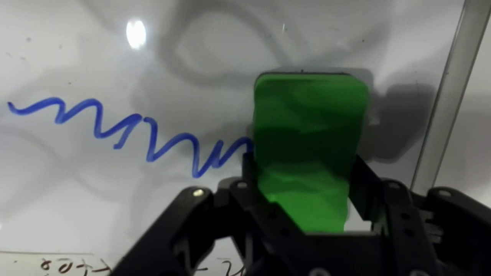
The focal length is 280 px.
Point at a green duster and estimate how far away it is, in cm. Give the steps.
Pixel: (309, 142)
Endpoints: (254, 149), (356, 154)
Apparent span = sqrt((356 - 254)**2 + (154 - 149)**2) = 102 px
Real span ~ 5.3 cm
Depth = focal length * real span / apparent span = 280 * 5.3 / 102 = 14.5 cm
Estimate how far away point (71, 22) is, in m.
0.149
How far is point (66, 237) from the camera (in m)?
0.215
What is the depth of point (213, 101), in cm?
16.3
